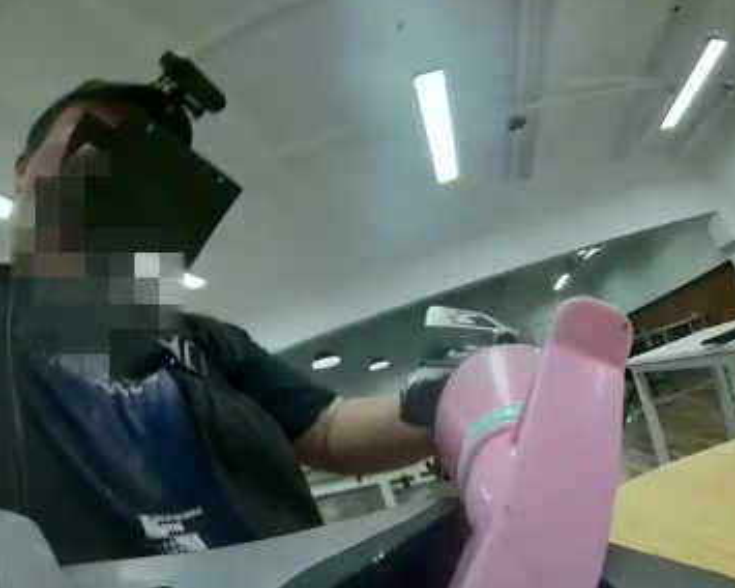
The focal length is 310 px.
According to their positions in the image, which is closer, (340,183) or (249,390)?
(249,390)

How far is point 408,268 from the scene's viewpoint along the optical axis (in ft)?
15.97

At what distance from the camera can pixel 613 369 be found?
0.07m

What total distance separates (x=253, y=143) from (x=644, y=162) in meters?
5.85

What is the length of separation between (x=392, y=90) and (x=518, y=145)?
183.0cm

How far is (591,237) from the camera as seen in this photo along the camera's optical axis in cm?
397.7

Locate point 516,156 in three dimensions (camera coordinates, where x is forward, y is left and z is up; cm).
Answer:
(386.3, -193.9, 197.3)

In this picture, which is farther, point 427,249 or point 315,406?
point 427,249

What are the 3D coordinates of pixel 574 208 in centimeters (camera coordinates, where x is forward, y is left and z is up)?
(412.2, -310.6, 145.4)

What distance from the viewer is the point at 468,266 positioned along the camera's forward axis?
14.823 ft

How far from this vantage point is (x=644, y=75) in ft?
8.88

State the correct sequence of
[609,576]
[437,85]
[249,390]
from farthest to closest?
1. [437,85]
2. [249,390]
3. [609,576]

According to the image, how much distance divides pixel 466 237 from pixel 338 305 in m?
2.27

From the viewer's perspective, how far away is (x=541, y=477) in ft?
0.17

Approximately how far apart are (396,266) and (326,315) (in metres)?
1.37

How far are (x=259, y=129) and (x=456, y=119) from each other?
2.21m

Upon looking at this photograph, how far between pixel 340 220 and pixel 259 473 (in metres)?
4.49

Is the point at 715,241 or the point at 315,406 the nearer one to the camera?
the point at 315,406

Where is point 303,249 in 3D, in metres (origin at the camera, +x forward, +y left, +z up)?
(4.932, 0.980, 0.678)

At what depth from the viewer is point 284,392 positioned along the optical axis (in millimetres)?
422

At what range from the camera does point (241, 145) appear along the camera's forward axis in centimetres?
348.1

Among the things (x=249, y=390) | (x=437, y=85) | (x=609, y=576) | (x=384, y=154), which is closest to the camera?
(x=609, y=576)

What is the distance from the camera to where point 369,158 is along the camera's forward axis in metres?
3.84
